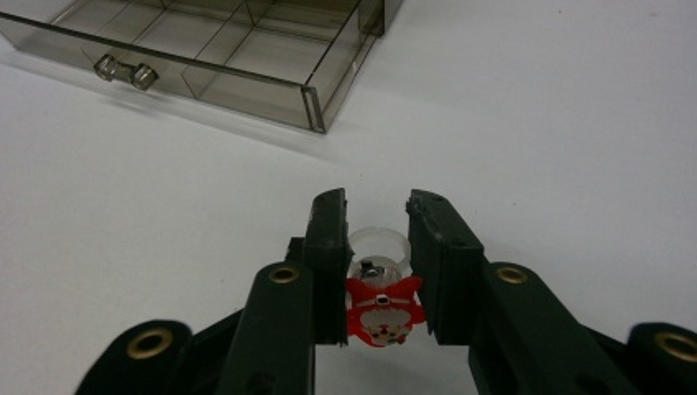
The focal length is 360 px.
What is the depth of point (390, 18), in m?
0.218
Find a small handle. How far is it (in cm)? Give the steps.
Location: (112, 69)
Edges: (94, 64), (155, 80)
Size in the image = √((155 − 94)² + (80 − 64)²) = 63 px
Real size ≈ 3.5 cm
Depth = focal length × real size ÷ size in the image = 360 × 3.5 ÷ 63 = 20.0 cm
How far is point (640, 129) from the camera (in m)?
0.165
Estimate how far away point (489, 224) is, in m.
0.145
